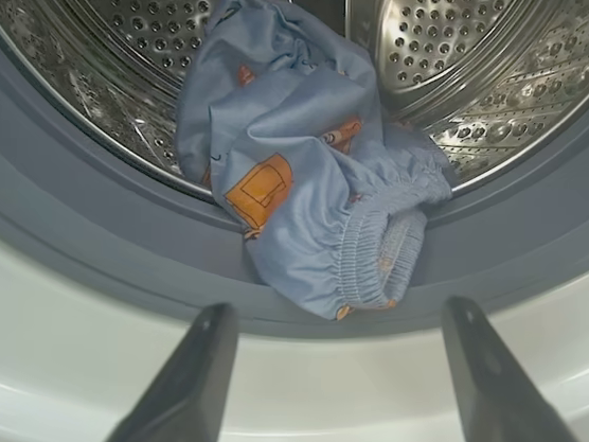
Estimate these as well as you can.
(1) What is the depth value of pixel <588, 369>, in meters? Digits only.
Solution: 0.249
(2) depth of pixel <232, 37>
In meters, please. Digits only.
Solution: 0.299
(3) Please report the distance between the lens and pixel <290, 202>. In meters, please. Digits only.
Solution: 0.207
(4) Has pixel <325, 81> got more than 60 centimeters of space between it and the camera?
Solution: no
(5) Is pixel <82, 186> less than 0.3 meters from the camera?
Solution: yes
